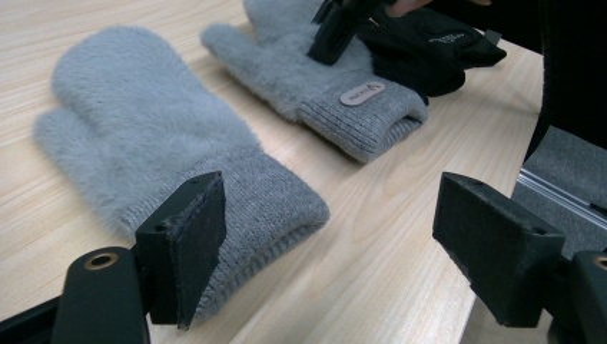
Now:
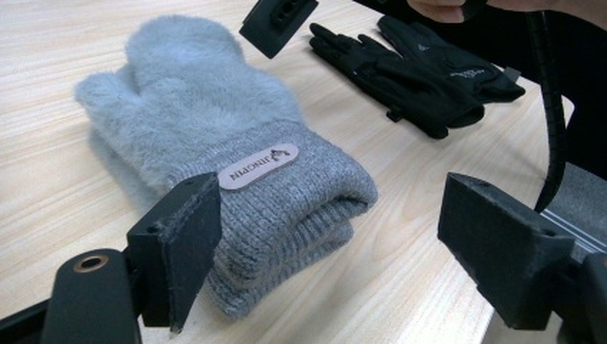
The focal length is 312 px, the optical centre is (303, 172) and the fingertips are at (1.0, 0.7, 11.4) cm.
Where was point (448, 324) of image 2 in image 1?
[434, 302]
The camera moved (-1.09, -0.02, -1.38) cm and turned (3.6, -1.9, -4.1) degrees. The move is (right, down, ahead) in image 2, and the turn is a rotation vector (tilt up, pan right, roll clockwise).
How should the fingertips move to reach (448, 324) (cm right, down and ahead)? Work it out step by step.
Match in image 1: (434, 302)
Lens distortion: small, but there's too little parallax to triangulate reliably
Depth ≈ 16.6 cm
Right of the camera = (x - centre x) · depth / focal length = (448 - 303) · 16.6 / 312 = 7.7 cm
Down from the camera = (y - centre y) · depth / focal length = (324 - 172) · 16.6 / 312 = 8.1 cm
From the fingertips = (right, down, depth) - fingertips = (7.7, 8.1, 16.6) - (1.0, 0.7, 11.4) = (6.7, 7.4, 5.2) cm
Between the fingers? no
